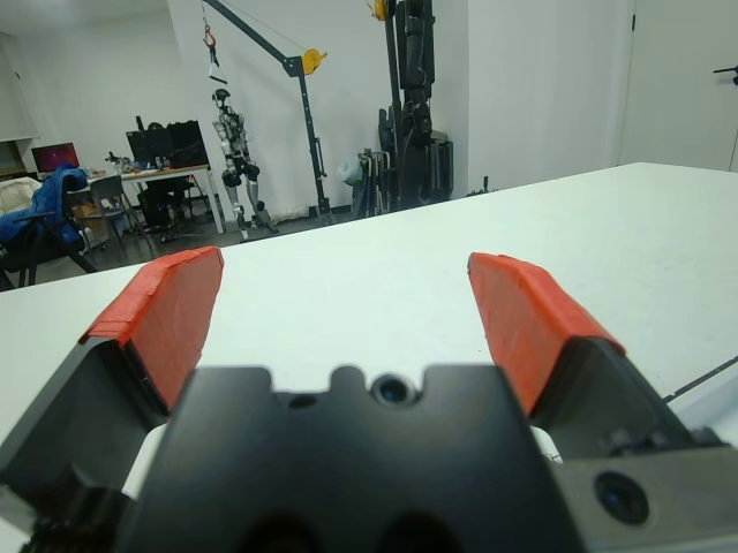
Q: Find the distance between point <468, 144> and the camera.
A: 2.84 m
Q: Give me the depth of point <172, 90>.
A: 3.49 m
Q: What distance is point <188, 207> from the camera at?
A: 3.72 m
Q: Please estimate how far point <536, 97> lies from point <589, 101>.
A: 0.46 m
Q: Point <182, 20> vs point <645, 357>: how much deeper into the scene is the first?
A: 2.54 m
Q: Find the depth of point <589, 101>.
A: 2.78 m
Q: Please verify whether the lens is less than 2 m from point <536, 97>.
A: No
